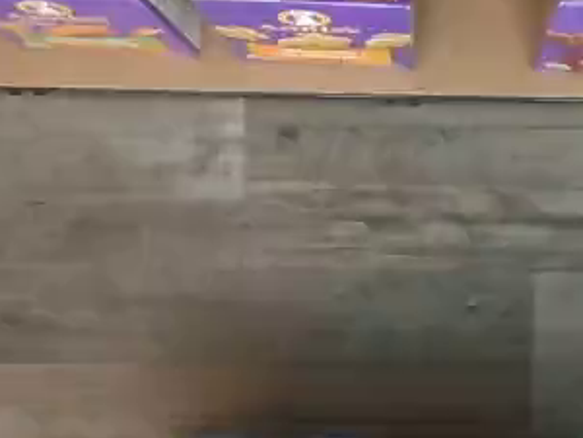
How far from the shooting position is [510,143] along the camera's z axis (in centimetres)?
98.4

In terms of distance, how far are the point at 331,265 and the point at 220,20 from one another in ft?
0.907

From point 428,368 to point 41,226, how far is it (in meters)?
0.353

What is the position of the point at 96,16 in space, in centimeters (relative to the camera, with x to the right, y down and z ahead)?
(-13.1, -13.6, 82.2)

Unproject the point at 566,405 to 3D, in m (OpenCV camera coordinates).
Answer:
(0.232, 0.157, 0.967)

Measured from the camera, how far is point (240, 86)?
0.949m

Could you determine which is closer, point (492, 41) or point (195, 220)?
point (492, 41)

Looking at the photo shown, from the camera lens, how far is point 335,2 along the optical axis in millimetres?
736

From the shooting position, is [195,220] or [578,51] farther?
[195,220]

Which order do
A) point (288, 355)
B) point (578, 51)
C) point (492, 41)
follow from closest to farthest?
1. point (578, 51)
2. point (492, 41)
3. point (288, 355)

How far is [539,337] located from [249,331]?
247 mm

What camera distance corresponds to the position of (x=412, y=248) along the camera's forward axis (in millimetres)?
991

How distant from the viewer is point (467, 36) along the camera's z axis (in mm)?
922

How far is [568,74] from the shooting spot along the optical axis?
0.907 meters

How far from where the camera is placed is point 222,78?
949 mm

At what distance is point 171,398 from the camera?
1011mm

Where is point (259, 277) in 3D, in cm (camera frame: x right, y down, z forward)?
(-2.8, 5.0, 100.7)

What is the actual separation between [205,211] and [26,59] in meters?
0.186

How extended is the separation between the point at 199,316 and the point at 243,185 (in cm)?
11.8

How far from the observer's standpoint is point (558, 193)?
38.42 inches

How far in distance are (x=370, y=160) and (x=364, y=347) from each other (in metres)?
0.159

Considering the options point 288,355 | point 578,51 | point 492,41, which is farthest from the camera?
point 288,355

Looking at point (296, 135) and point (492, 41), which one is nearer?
point (492, 41)
